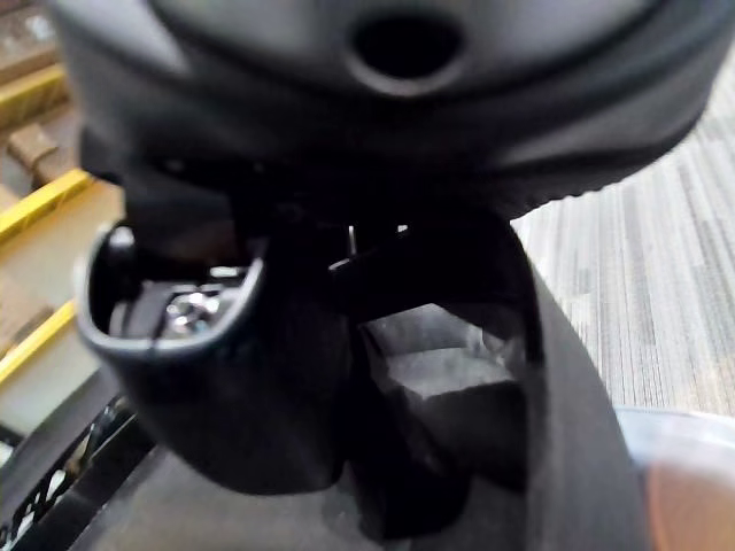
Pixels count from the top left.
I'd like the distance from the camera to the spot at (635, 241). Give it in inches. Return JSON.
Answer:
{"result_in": 29.5}
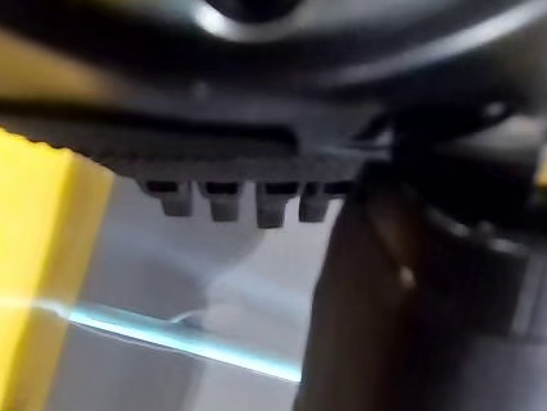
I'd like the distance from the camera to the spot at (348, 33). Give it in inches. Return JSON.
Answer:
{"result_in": 1.9}
